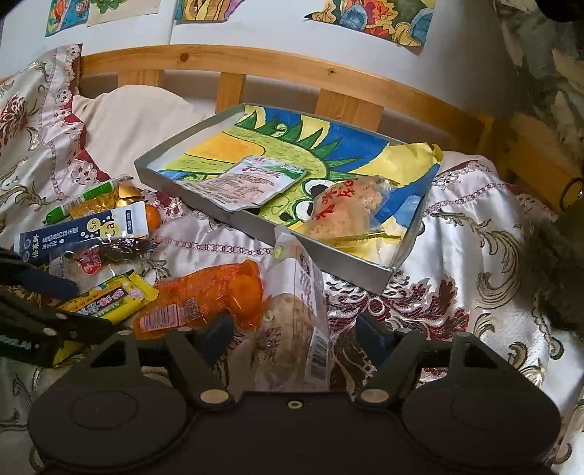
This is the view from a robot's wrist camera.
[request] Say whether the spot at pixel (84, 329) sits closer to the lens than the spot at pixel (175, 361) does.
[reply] no
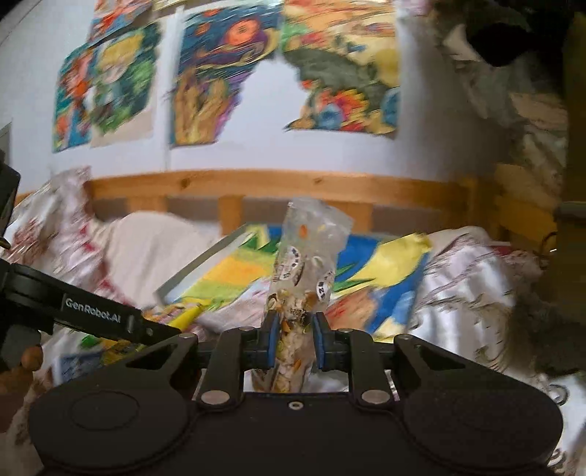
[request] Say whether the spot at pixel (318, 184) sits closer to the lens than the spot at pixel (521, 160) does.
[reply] no
